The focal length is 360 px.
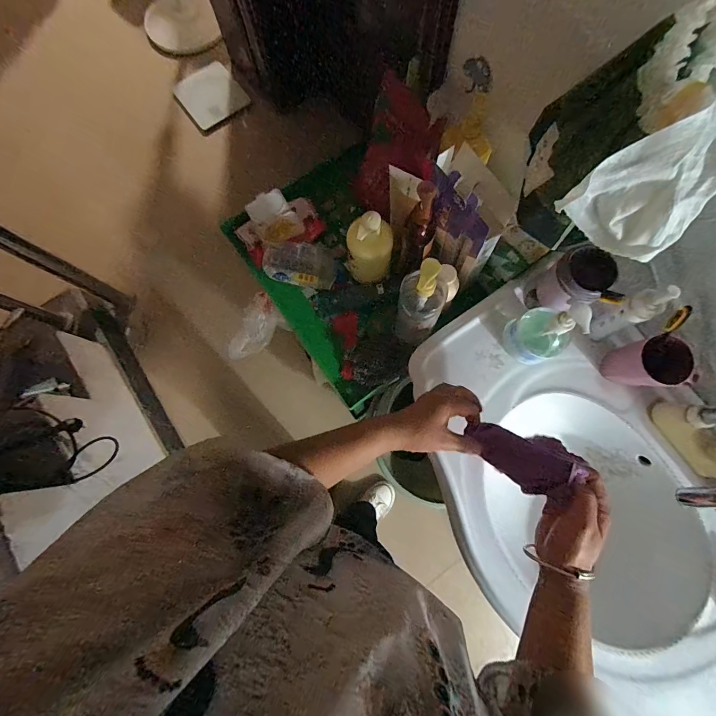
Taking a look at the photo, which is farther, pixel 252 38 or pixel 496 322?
pixel 252 38

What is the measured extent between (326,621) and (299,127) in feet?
5.640

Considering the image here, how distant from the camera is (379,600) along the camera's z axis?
294 millimetres

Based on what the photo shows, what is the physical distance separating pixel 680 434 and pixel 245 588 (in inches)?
26.94

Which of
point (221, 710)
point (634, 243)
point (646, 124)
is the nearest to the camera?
point (221, 710)

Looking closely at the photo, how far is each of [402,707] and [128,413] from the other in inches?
49.12

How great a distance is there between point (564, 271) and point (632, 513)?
0.440 meters

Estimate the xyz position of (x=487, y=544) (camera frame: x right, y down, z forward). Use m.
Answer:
(0.208, 0.299, 0.566)

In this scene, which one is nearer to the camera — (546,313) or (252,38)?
(546,313)

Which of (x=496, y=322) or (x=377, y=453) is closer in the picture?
(x=377, y=453)

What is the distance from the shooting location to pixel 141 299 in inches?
58.73

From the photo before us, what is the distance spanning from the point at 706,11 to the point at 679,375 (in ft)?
1.380

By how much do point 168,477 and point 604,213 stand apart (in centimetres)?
52.7

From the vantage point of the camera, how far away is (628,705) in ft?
1.719

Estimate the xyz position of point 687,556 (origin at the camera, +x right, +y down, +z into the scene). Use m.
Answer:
(0.521, 0.314, 0.545)

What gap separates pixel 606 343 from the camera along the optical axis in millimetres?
615

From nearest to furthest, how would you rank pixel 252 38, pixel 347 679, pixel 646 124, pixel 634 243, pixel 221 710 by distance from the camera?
1. pixel 221 710
2. pixel 347 679
3. pixel 646 124
4. pixel 634 243
5. pixel 252 38

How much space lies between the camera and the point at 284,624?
0.235m

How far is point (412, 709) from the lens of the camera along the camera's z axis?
0.227 metres

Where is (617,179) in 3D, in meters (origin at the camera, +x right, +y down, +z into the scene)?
(0.263, -0.180, 0.350)

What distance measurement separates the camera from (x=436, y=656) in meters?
0.268

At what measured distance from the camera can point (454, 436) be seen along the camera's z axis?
0.430 meters

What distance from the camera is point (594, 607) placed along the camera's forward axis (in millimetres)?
610
